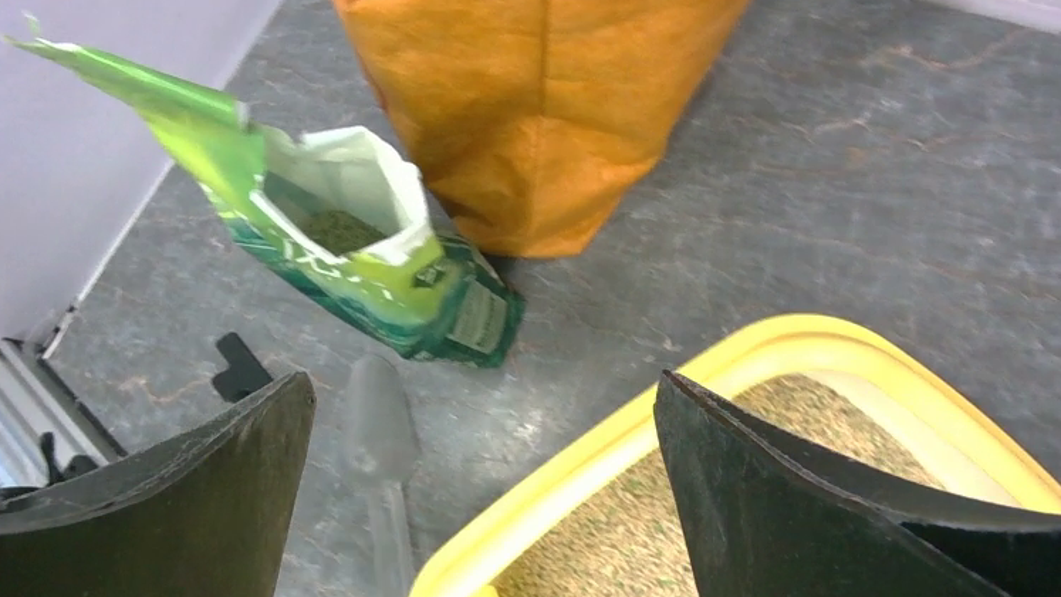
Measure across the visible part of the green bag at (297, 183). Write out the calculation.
True size ~ 31.1 cm
Edge pixels: (130, 61), (511, 339)
Size in pixels = sqrt((511 - 130)**2 + (339 - 61)**2) = 472 px
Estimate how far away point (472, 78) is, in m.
0.388
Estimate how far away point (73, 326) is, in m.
0.696
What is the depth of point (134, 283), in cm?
67.9
